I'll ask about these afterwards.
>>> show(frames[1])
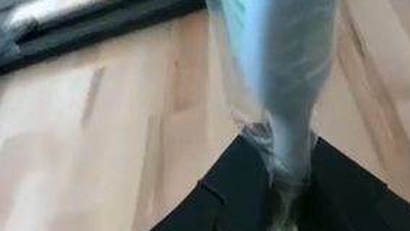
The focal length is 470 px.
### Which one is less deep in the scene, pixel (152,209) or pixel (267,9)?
Pixel (267,9).

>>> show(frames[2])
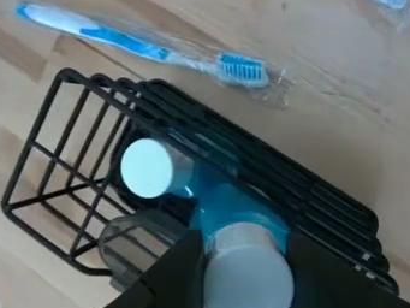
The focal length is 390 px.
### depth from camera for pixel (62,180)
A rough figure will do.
Approx. 12 inches.

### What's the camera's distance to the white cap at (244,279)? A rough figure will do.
Approx. 3 inches.

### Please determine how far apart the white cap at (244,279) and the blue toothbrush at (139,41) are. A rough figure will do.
Approx. 8 inches.

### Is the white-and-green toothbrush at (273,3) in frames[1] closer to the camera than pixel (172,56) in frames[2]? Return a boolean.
True

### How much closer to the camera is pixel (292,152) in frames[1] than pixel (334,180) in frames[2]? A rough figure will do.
6 inches.

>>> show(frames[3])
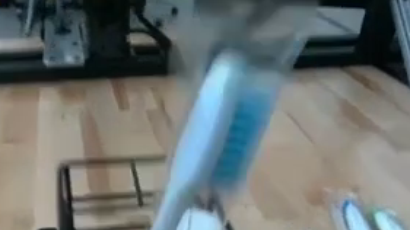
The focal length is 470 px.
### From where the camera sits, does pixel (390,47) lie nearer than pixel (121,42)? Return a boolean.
False

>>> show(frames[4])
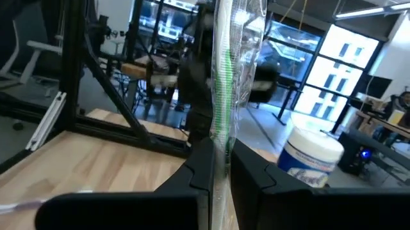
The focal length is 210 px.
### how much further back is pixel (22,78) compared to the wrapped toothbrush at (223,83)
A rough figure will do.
Approx. 63 inches.

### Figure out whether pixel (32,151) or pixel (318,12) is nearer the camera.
Pixel (32,151).

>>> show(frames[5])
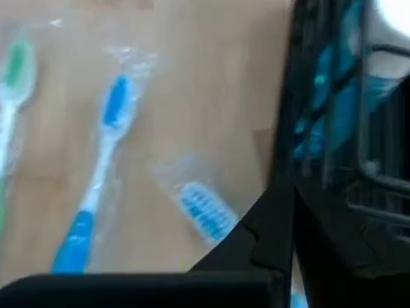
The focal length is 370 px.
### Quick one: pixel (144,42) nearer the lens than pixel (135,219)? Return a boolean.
False

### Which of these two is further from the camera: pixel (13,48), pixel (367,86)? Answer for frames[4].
Pixel (367,86).

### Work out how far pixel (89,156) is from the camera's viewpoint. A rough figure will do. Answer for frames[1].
Approx. 18 inches.

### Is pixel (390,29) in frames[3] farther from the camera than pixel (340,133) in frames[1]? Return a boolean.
True

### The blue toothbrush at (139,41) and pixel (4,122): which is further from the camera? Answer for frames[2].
Pixel (4,122).

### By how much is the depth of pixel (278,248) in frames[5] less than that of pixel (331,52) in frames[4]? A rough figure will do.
173 inches.

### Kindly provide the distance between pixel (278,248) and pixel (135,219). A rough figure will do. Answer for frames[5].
Approx. 5 inches.

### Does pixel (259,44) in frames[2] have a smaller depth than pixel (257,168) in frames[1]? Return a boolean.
False

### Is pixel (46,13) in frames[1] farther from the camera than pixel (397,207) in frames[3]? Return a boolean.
True

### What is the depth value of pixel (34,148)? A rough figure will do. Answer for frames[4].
Approx. 18 inches.

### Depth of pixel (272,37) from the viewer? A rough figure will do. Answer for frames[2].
Approx. 10 inches.

